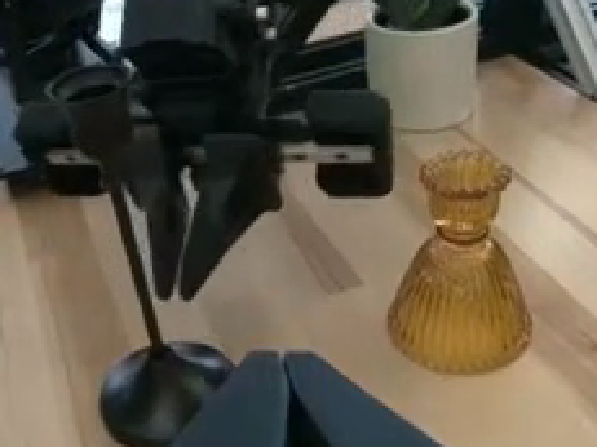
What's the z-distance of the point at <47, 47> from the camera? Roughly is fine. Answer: 56 centimetres
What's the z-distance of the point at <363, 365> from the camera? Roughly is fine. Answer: 43 centimetres
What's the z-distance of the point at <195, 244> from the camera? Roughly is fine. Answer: 40 centimetres
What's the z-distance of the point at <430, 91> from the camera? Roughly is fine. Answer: 61 centimetres
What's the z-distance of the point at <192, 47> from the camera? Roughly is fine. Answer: 38 centimetres
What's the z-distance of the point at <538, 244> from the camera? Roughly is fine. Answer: 50 centimetres
